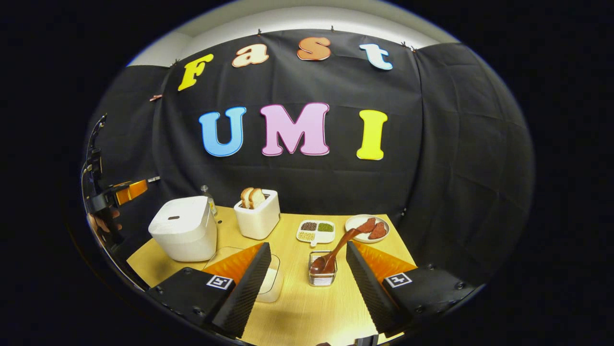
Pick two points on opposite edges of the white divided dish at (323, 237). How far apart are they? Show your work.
Actual span ≈ 16.1 cm
Opposite edges: (296, 233), (335, 233)
Span in pixels = 335 - 296 = 39 px
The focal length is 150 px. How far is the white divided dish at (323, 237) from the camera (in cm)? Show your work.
Distance from the camera = focal length * actual span / span in pixels = 150 * 16.1 / 39 = 61.9 cm
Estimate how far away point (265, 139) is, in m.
0.77
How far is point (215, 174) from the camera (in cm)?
84.4
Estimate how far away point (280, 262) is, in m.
0.45
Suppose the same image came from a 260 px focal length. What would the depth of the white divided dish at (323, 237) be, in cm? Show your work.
Distance from the camera = focal length * actual span / span in pixels = 260 * 16.1 / 39 = 107.3 cm
